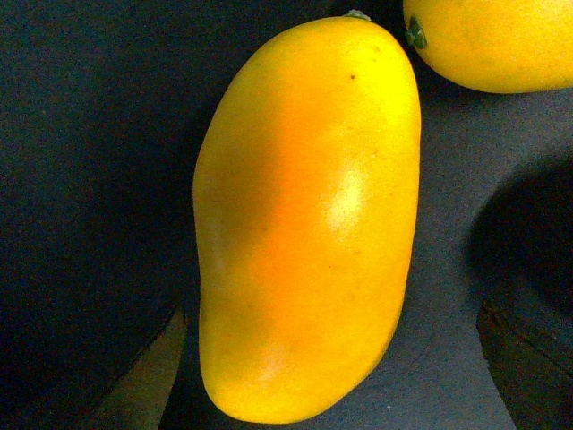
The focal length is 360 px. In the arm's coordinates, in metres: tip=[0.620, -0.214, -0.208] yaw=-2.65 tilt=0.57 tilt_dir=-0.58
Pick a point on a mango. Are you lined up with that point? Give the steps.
Mango: pixel (309, 225)
Spot straight below the gripper: (314, 299)
Error right in the image ≈ 0.004 m
Error up in the image ≈ 0.022 m
Image right, in the arm's axes = (cos(yaw), sin(yaw)) = (cos(-2.65), sin(-2.65)) = (-0.882, -0.472)
Image up, in the arm's axes = (-sin(yaw), cos(yaw)) = (0.472, -0.882)
Move = error right × image right + error up × image up = 0.004 × (-0.882, -0.472) + 0.022 × (0.472, -0.882) = (0.007, -0.021) m
Target = tip + move = (0.620, -0.214) + (0.007, -0.021) = (0.627, -0.235) m
Distance to move = √(0.007² + (-0.021)²) = 0.022 m
Lined up (within 0.02 m)? 0.022 ≥ 0.02, so no
